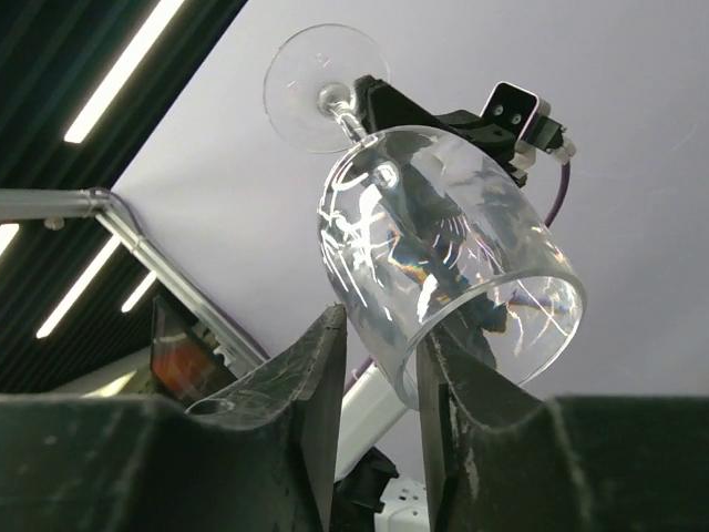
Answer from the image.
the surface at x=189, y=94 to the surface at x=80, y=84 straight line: 180.2 cm
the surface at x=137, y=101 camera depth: 256.0 cm
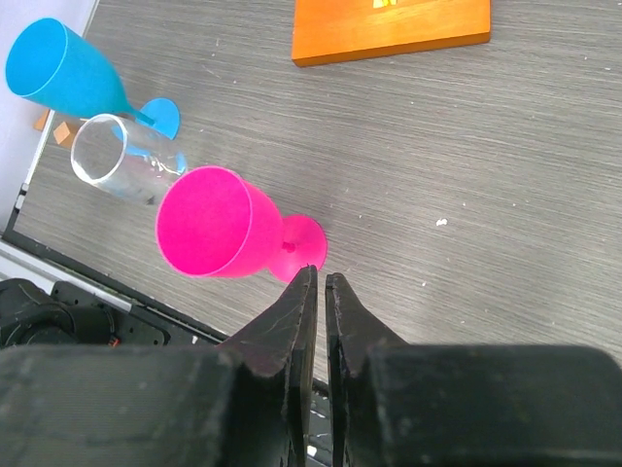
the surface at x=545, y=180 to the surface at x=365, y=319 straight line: 35.3 cm
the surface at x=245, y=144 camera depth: 50.6 cm
